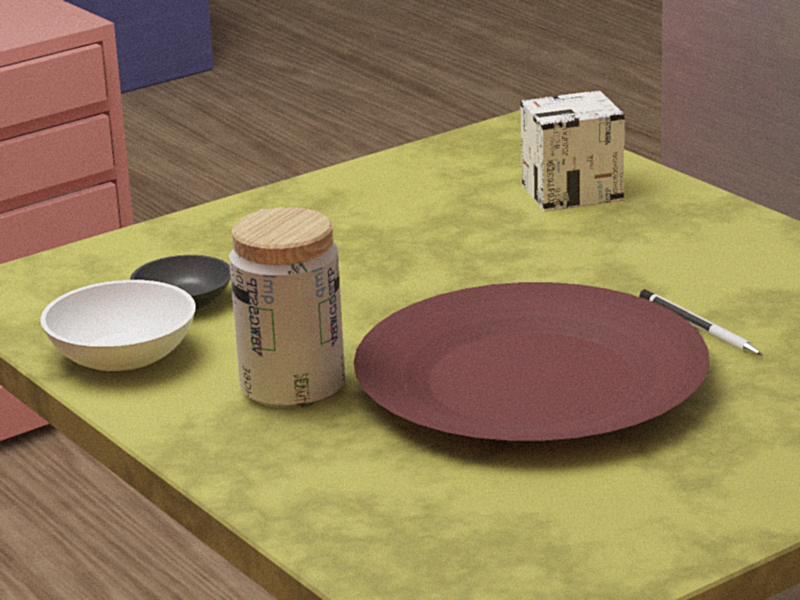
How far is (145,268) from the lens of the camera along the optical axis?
67.05 inches

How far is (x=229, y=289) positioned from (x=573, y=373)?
0.999ft

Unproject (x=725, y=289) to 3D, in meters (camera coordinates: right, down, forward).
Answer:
(0.245, -0.008, 1.674)

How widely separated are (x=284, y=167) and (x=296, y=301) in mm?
2184

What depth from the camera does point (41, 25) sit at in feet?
9.203

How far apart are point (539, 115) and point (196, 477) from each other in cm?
51.4

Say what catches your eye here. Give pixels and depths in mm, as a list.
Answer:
- bowl (188, 275): 1715 mm
- pen (703, 324): 1604 mm

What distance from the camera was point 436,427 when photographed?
144.9 cm

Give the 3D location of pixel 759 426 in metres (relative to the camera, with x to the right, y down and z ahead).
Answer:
(0.239, 0.084, 1.476)

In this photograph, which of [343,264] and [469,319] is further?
[343,264]

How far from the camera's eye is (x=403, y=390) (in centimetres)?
151.9

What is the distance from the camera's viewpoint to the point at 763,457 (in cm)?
143.8

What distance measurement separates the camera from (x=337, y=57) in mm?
4156

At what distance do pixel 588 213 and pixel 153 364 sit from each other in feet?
1.360

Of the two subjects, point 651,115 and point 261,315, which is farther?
point 651,115

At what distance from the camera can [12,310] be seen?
169.0 centimetres

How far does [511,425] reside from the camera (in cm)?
148.1
